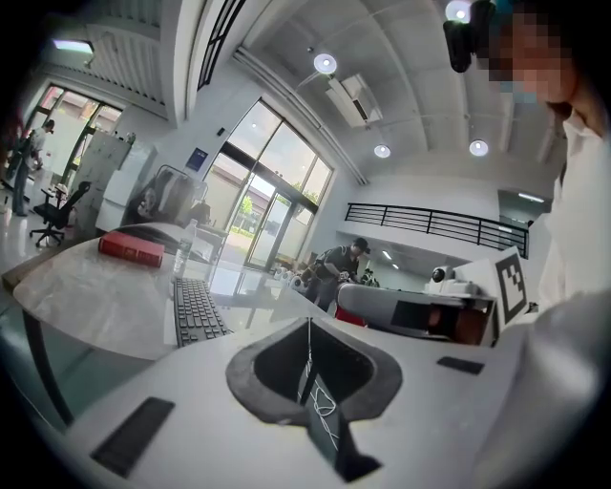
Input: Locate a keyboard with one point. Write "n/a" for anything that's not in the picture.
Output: x=196, y=310
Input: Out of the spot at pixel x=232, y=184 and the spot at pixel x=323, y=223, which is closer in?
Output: the spot at pixel x=232, y=184
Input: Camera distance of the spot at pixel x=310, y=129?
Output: 3.89 metres
